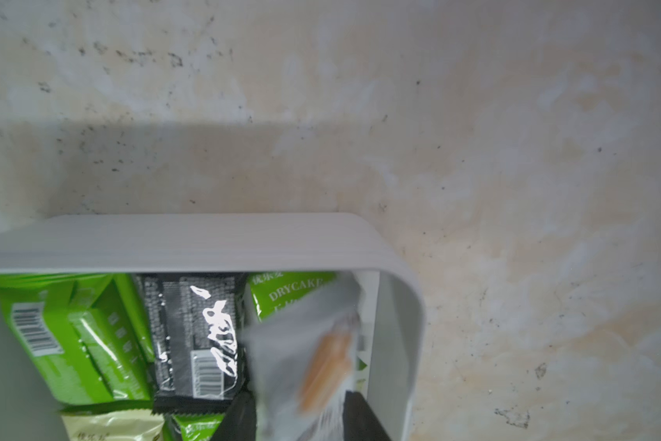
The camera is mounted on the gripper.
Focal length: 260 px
Q1. which way to nudge the arm for the pale yellow packet at [117, 437], left or right
A1. Left.

Q2. What planar nudge makes the fingers point straight at the green packet at [66, 312]?
A2. Left 10.4 centimetres and up 1.1 centimetres.

Q3. In gripper coordinates, how is the white packet at [307, 398] offset from the fingertips?
A3. Right 0.2 centimetres, down 1.8 centimetres and forward 1.1 centimetres.

